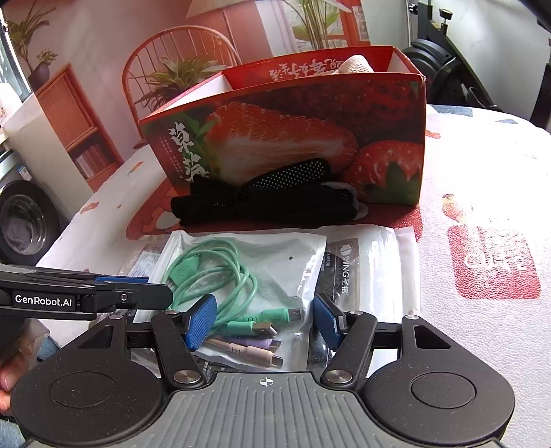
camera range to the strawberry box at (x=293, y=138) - 22 centimetres
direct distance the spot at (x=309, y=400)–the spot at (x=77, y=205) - 163 centimetres
